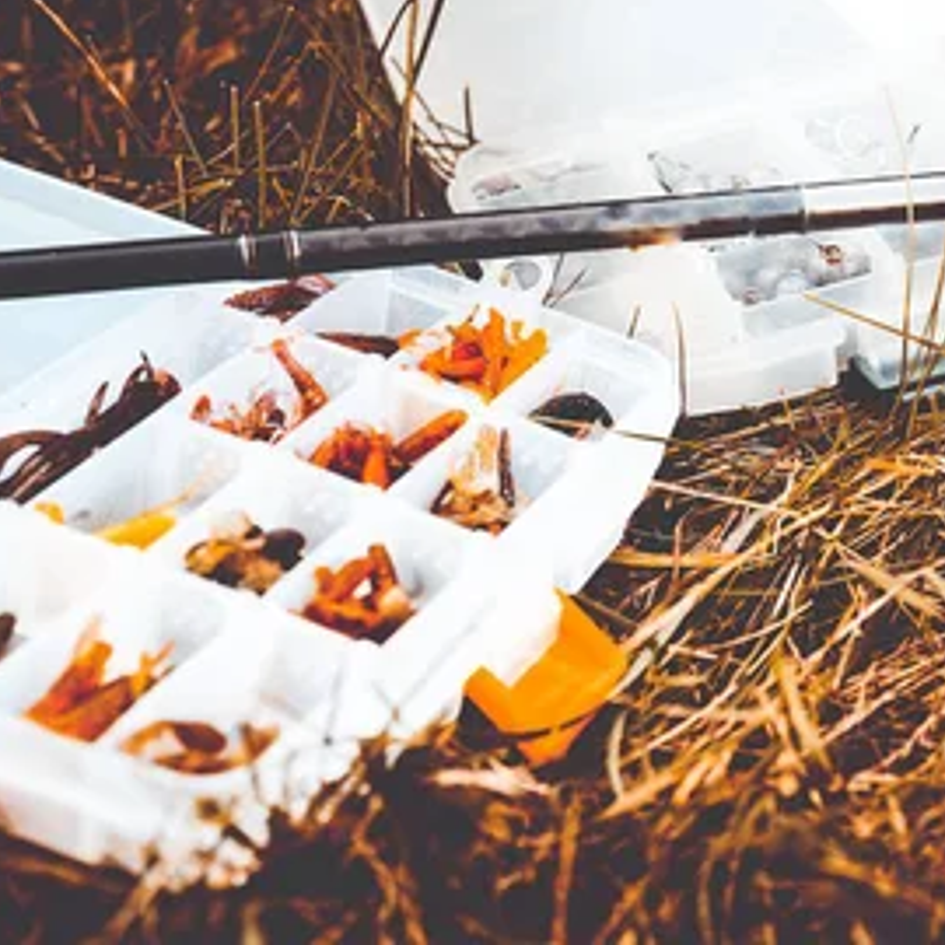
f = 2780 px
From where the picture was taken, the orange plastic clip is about 483 millimeters away.
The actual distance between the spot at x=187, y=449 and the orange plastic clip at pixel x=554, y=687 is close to 81 millimeters.
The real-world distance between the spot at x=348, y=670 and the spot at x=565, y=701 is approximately 43 millimeters.
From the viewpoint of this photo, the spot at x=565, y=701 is 481 millimeters away.
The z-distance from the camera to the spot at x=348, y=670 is 457 millimeters.
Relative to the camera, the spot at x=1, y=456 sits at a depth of 493 millimeters.
